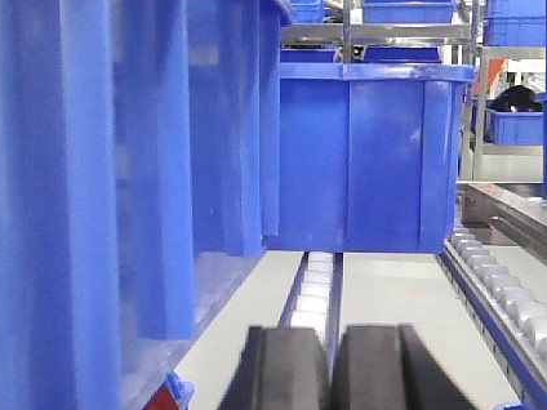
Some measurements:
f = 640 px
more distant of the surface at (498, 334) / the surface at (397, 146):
the surface at (397, 146)
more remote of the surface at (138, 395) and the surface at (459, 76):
the surface at (459, 76)
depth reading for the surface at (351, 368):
95 millimeters
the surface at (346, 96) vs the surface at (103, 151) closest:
the surface at (103, 151)
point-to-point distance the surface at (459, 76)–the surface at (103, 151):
416 millimeters
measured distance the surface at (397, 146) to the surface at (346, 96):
72 millimeters
